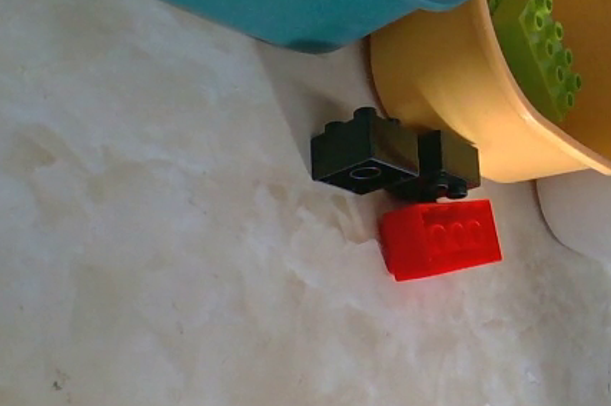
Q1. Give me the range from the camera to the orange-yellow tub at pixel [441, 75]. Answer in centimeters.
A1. 23.7 cm

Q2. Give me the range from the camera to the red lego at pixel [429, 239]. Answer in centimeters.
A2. 24.4 cm

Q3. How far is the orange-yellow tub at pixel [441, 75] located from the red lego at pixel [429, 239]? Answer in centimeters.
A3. 7.0 cm

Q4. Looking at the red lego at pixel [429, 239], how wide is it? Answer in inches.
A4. 1.2 in

